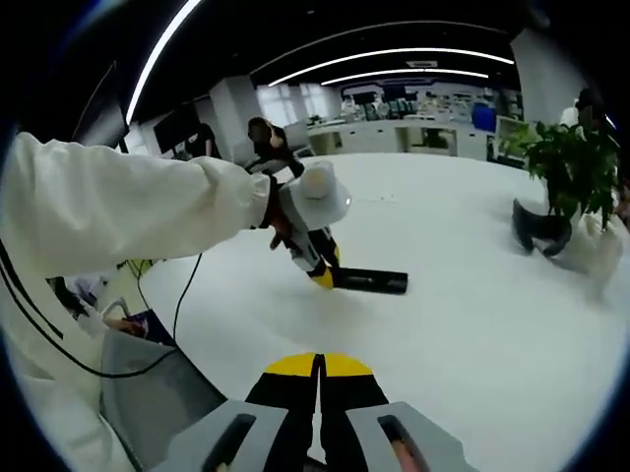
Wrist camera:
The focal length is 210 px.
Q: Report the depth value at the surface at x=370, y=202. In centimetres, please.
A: 56.4 centimetres or so.
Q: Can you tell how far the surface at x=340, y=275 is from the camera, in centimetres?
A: Maybe 34.8 centimetres.
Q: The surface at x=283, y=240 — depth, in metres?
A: Its depth is about 0.275 metres.
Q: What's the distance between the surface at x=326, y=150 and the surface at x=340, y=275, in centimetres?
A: Roughly 331.4 centimetres in a straight line.
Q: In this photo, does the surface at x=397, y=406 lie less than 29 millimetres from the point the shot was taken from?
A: no
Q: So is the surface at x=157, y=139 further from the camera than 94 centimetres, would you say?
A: yes
